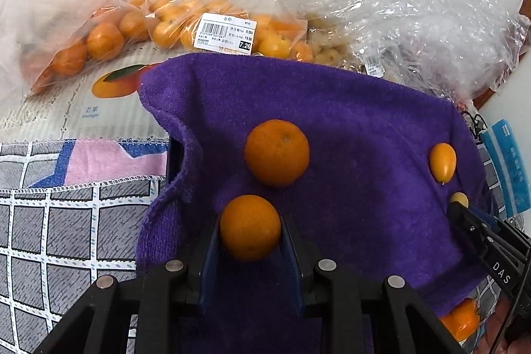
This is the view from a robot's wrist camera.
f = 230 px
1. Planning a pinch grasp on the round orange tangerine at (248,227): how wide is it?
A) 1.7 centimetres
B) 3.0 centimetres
B
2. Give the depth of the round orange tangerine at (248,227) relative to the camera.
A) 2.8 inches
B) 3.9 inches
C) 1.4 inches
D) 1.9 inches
B
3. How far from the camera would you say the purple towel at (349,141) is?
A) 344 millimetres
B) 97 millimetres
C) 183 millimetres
C
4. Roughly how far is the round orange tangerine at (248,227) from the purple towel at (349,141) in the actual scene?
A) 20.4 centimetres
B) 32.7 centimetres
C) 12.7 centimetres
C
